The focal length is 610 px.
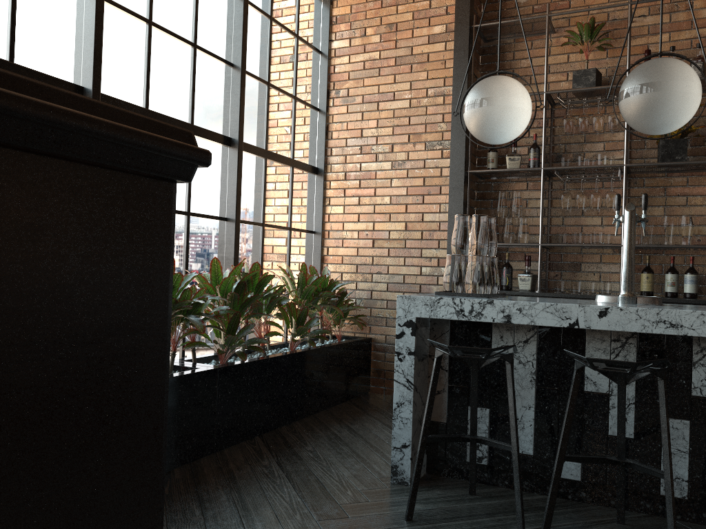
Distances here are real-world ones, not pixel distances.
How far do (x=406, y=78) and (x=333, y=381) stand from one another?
2.52 m

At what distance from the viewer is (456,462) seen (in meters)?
3.01

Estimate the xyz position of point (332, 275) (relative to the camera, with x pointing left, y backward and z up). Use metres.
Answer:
(0.18, -5.28, -0.09)

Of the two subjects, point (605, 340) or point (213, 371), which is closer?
point (605, 340)

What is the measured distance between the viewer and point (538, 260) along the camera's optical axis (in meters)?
4.56

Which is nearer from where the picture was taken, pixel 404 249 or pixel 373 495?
pixel 373 495

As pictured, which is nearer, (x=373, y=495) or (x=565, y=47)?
(x=373, y=495)

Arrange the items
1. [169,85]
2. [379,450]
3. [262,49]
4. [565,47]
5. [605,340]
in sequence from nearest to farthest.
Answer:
[605,340] → [379,450] → [169,85] → [262,49] → [565,47]

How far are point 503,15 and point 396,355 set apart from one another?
348cm

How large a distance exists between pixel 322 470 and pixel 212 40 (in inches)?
111

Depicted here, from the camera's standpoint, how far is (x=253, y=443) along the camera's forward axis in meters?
3.49

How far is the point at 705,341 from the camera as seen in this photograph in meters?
2.54

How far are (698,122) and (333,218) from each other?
289cm

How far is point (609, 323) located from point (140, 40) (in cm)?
291

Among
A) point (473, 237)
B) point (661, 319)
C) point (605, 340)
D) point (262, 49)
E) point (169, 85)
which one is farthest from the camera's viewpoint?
point (262, 49)

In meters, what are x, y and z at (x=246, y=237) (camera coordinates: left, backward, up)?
(0.78, -4.46, 0.19)

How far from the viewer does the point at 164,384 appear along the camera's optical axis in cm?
67

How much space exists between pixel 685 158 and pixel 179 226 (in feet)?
11.2

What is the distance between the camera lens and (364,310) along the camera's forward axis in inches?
202

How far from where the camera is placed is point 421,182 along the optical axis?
16.2 ft

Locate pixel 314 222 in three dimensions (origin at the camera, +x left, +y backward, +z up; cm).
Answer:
(33, -534, 37)

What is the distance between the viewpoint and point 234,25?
168 inches

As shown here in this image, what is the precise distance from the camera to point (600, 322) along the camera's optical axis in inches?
99.6
